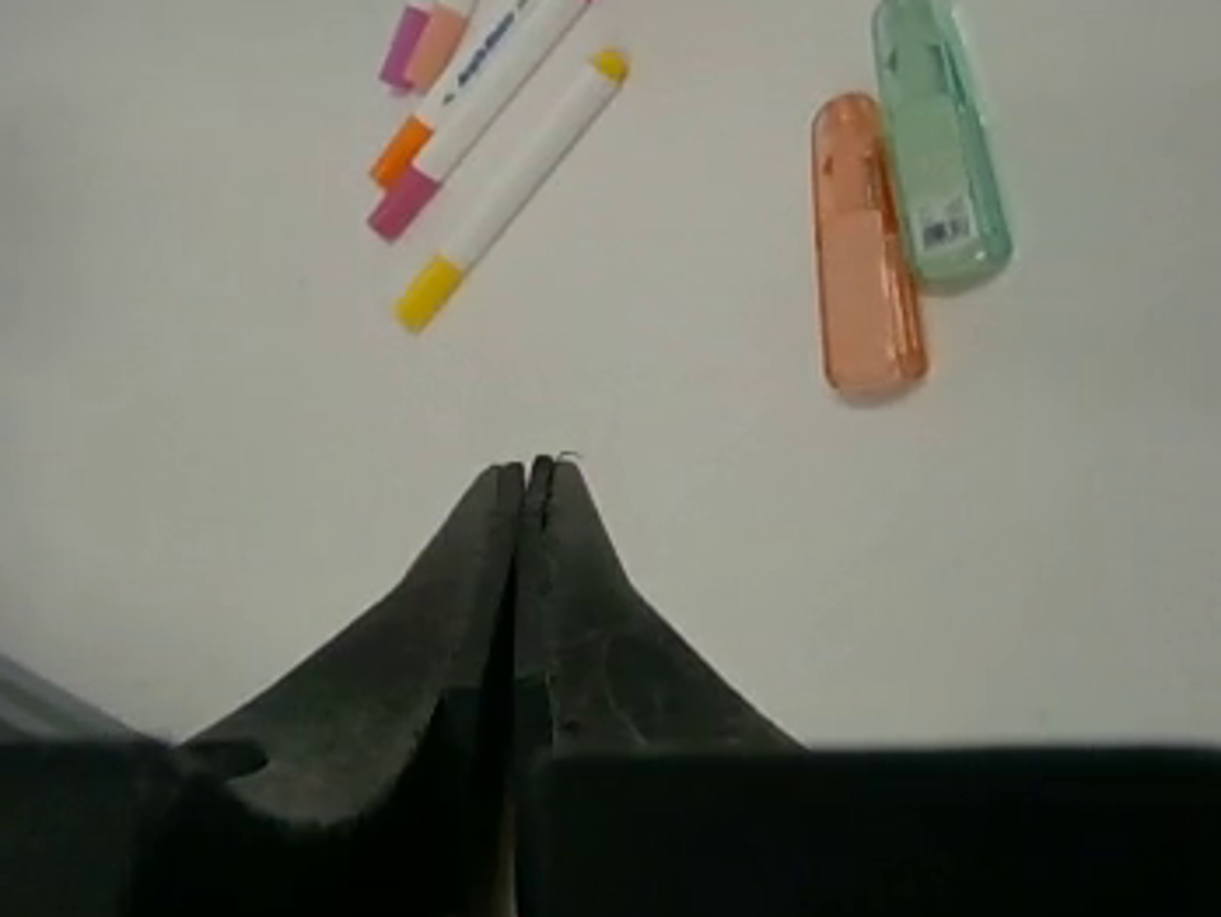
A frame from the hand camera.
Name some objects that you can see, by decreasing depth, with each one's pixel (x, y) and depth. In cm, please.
- white marker pen: [596, 85], 44.5 cm
- orange plastic case: [869, 306], 36.2 cm

